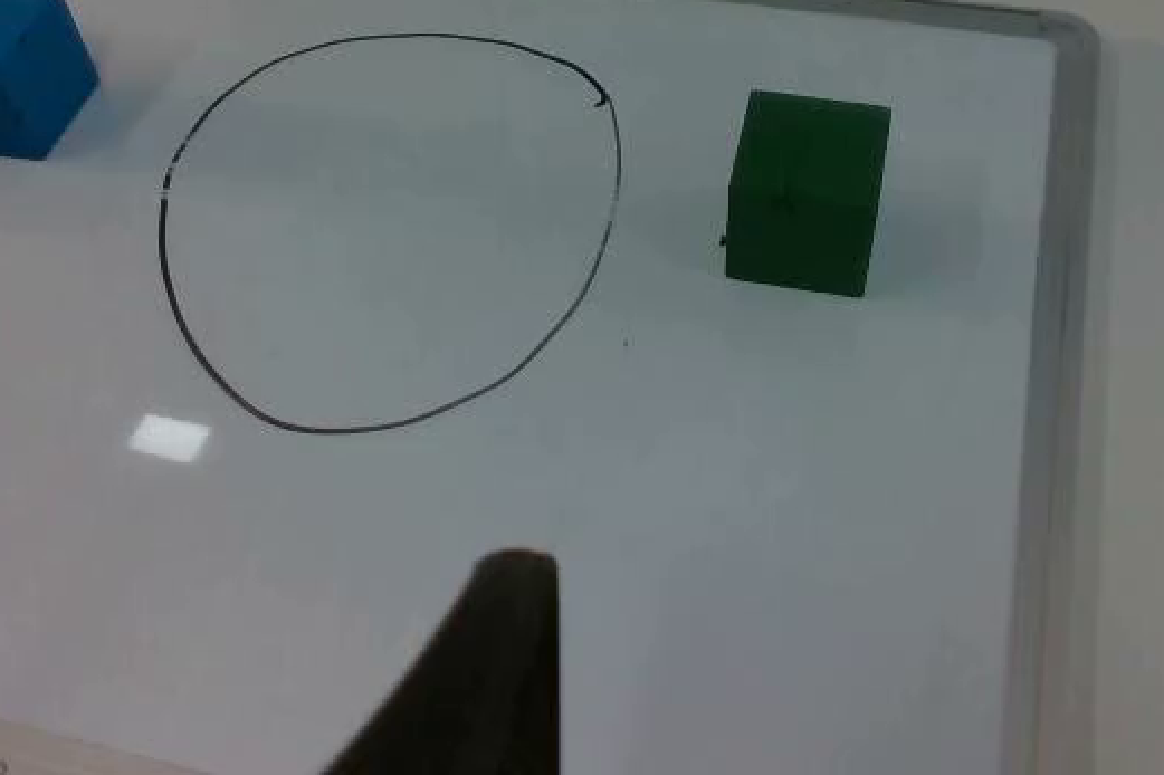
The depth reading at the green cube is 44.5 cm.
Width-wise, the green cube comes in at 4.9 cm.
